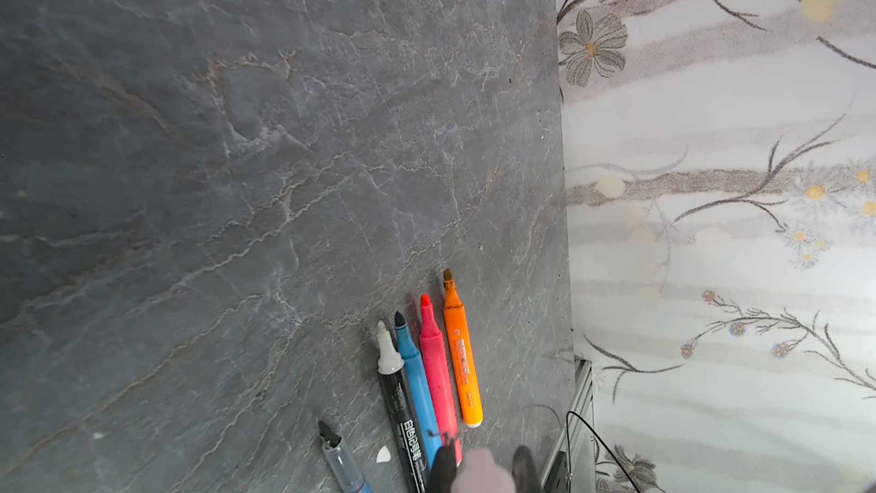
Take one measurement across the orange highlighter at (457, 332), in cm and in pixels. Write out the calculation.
True size ≈ 11.9 cm
Opposite edges: (446, 270), (474, 427)
Apparent size = √((474 − 446)² + (427 − 270)²) = 159 px
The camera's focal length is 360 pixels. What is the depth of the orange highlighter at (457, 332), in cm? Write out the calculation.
Depth = focal length × true size ÷ apparent size = 360 × 11.9 ÷ 159 = 26.9 cm
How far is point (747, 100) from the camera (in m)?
0.495
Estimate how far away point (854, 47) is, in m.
0.436
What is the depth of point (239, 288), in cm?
13.9
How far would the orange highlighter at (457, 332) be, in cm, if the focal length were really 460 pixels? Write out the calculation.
Depth = focal length × true size ÷ apparent size = 460 × 11.9 ÷ 159 = 34.4 cm
